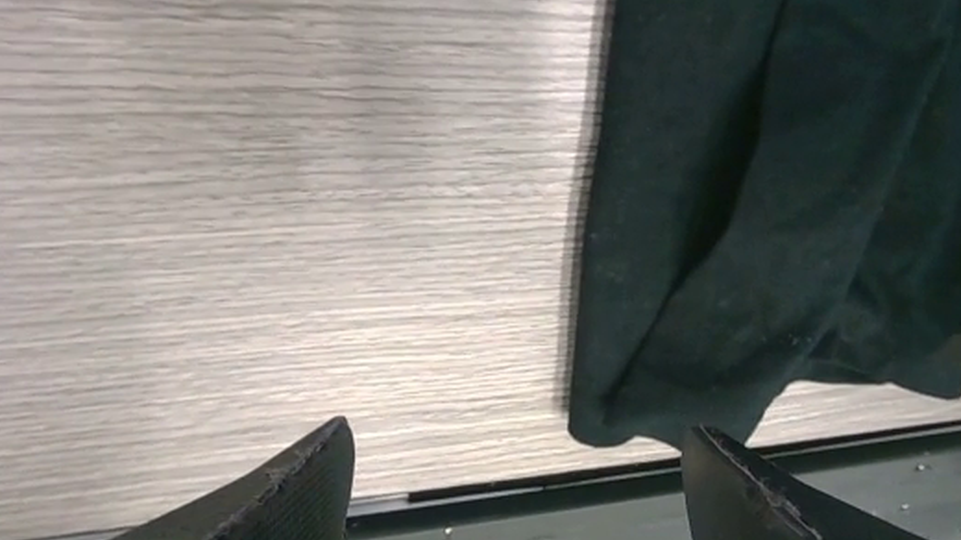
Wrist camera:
Straight-line range from the fingertips to the black cloth at (860, 93): 15 centimetres.
